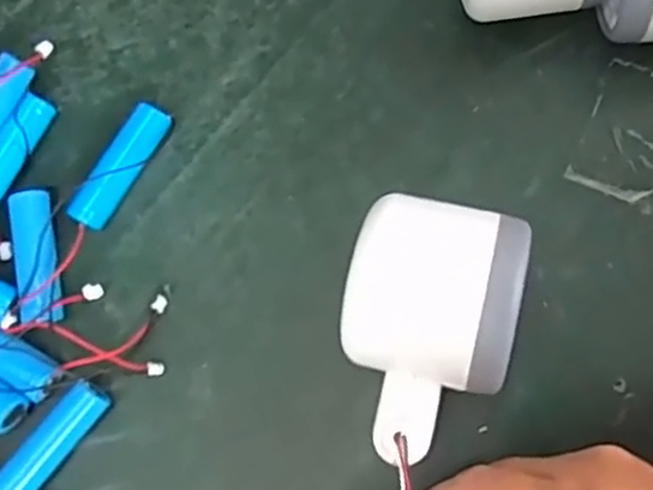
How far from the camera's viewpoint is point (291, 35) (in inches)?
12.70

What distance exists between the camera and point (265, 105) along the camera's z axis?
318 millimetres

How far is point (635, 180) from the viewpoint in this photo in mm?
293

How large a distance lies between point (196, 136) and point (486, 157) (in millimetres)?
117

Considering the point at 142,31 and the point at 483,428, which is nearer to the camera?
the point at 483,428

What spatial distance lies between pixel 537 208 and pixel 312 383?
107 mm

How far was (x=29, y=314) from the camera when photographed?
0.999 ft

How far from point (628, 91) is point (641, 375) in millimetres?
110

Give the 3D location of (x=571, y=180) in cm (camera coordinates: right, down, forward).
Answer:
(9.6, -2.5, 29.6)

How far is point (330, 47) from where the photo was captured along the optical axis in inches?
12.58

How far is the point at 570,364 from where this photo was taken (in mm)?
288

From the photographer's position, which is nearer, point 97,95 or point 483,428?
point 483,428

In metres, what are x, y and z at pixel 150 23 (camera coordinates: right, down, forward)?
(-0.072, -0.093, 0.331)

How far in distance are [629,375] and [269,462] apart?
5.32 inches

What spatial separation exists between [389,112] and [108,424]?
156mm

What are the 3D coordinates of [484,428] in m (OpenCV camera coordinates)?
(0.058, 0.066, 0.288)

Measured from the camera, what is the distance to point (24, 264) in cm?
30.9

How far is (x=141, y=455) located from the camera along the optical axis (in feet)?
1.004

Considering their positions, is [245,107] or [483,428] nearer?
[483,428]

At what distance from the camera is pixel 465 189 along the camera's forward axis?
0.988ft

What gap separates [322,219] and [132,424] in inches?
3.98
